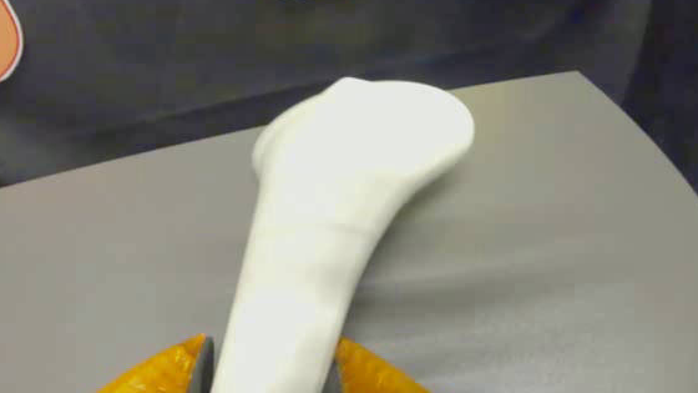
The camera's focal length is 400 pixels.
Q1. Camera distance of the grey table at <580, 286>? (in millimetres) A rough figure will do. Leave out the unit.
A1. 152

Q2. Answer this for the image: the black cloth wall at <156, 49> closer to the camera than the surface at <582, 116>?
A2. No

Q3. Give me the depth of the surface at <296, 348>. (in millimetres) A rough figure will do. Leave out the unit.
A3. 108

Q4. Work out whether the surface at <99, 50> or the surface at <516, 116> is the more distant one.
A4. surface at <99, 50>

